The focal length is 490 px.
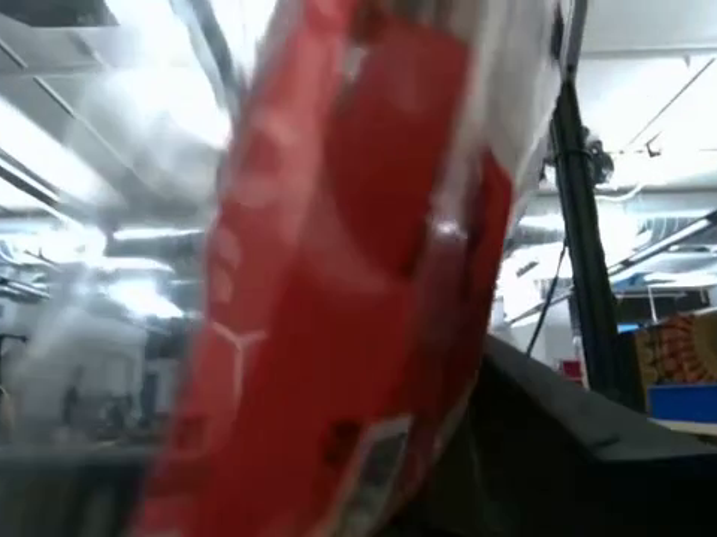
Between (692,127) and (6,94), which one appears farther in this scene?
(692,127)

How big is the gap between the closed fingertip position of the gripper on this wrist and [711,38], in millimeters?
3802

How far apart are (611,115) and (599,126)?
0.122 metres

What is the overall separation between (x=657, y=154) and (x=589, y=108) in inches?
36.17

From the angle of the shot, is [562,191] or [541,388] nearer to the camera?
[541,388]

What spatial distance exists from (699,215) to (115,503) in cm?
510.0

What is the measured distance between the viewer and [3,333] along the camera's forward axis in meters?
4.537

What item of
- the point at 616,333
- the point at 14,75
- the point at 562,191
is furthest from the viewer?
the point at 14,75

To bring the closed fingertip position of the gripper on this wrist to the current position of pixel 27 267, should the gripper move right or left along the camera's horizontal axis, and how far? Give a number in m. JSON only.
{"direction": "left", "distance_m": 3.190}

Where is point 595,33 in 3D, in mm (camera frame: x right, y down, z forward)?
(1422, -1413, 2879)

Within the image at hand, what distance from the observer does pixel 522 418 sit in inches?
2.96

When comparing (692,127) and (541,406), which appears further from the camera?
(692,127)

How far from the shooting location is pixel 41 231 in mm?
4314

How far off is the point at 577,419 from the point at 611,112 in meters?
4.081

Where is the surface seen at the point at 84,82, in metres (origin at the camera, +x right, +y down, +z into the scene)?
(-1.828, -1.240, 3.227)

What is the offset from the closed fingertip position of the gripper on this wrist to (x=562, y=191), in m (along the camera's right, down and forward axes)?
(0.278, -0.129, 0.573)

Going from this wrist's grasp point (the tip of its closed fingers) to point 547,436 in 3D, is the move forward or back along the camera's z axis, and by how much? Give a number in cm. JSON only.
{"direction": "back", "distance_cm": 4.1}

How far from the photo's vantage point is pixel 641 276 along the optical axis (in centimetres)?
460.1

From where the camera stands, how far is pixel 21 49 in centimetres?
295.1

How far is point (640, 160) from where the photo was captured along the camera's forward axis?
13.039 ft

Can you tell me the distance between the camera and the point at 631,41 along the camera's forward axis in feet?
9.608

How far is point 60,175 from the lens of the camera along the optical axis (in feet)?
13.161

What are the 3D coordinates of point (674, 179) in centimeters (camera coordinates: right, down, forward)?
(275.1, -77.5, 415.5)

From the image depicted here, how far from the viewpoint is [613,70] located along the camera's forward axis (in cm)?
313.2

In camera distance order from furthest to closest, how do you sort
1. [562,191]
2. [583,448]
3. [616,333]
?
[562,191] > [616,333] > [583,448]

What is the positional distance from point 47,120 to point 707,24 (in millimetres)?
4386

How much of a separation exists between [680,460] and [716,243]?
534.5 centimetres
